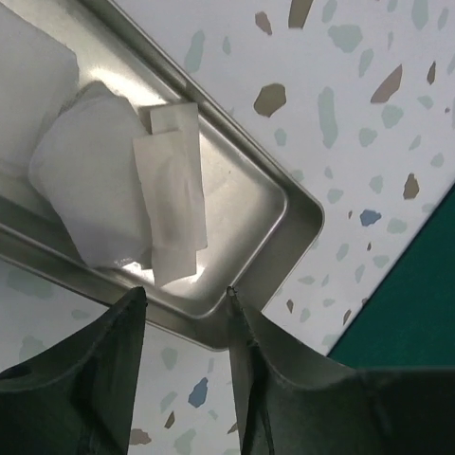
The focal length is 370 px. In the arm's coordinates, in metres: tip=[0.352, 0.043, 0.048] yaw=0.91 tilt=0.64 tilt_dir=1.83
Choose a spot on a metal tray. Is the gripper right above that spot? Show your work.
Metal tray: pixel (264, 220)
Going straight down, the gripper lands at: (165, 266)
Error right in the image ≈ 0.060 m
Error up in the image ≈ 0.010 m
Image right, in the arm's axes = (cos(yaw), sin(yaw)) = (cos(0.91), sin(0.91)) = (0.614, 0.790)
Image up, in the arm's axes = (-sin(yaw), cos(yaw)) = (-0.790, 0.614)
Move = error right · image right + error up · image up = 0.060 · (0.614, 0.790) + 0.010 · (-0.790, 0.614) = (0.029, 0.054) m
Target = tip + move = (0.352, 0.043) + (0.029, 0.054) = (0.381, 0.097) m
Length of the move = √(0.029² + 0.054²) = 0.061 m
Lined up (within 0.02 m)? 0.061 ≥ 0.02, so no
